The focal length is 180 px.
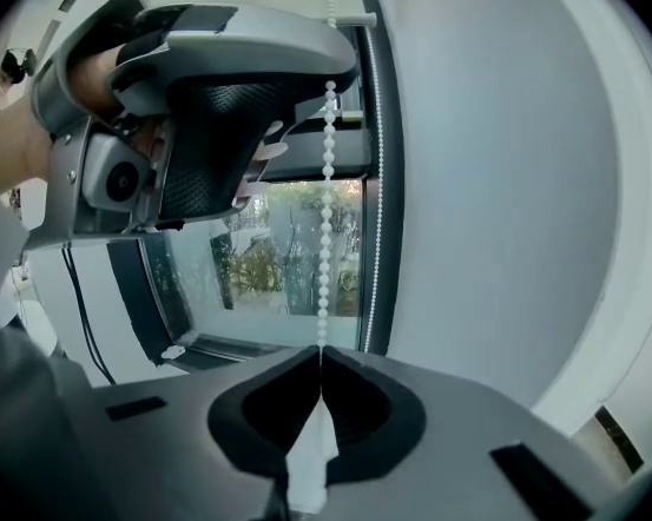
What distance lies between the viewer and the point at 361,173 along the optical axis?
0.287 meters

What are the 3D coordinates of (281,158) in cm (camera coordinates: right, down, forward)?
(-7.5, -17.2, 27.1)

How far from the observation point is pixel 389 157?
0.209 m

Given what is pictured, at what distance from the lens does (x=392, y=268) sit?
253 mm

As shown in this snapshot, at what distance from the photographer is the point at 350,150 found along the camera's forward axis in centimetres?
25.8

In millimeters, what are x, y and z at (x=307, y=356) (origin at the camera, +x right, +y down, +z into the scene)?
(-10, 52, 89)

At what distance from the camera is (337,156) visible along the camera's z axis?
26.2 centimetres

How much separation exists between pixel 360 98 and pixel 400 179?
15.1 centimetres

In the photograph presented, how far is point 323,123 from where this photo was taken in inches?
9.50

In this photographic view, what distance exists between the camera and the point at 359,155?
0.259 m

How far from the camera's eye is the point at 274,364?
78 millimetres

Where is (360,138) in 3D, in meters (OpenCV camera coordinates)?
(0.055, -0.196, 0.251)

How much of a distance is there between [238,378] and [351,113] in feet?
1.077

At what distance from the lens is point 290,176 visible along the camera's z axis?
0.291 metres
